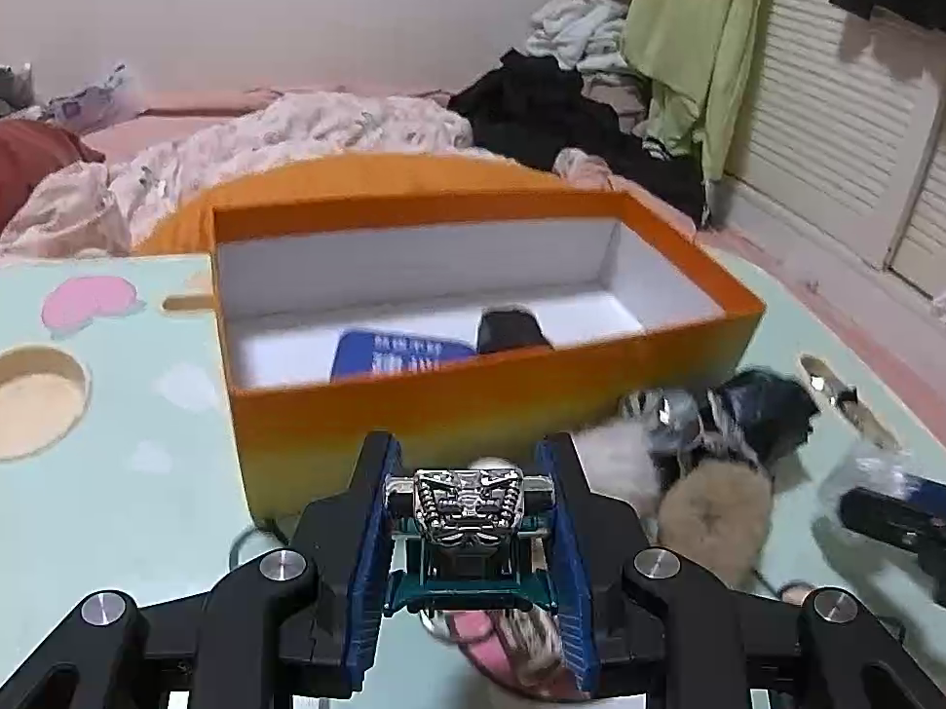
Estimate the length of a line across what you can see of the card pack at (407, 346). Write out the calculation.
Physical span ≈ 5.7 cm
Edges: (333, 356), (458, 340)
Span in pixels = √((458 - 333)² + (356 - 340)²) = 126 px
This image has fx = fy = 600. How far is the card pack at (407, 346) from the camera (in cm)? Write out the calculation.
Depth = focal length · physical span / span in pixels = 600 · 5.7 / 126 = 27.1 cm
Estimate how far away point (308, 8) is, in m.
1.328
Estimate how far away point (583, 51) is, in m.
1.471
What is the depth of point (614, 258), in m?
0.371
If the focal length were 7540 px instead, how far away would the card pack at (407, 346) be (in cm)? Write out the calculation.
Depth = focal length · physical span / span in pixels = 7540 · 5.7 / 126 = 341.1 cm
